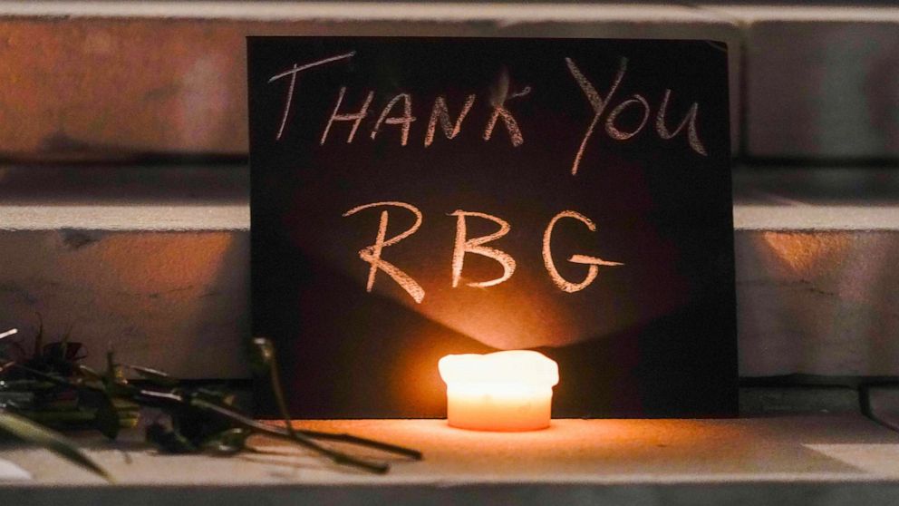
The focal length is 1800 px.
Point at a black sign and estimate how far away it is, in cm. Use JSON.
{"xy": [495, 218], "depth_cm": 134.9}
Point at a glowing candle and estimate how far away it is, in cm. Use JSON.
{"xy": [499, 390], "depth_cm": 126.4}
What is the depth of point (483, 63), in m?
1.365
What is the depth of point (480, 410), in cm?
127.1
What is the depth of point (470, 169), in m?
1.355
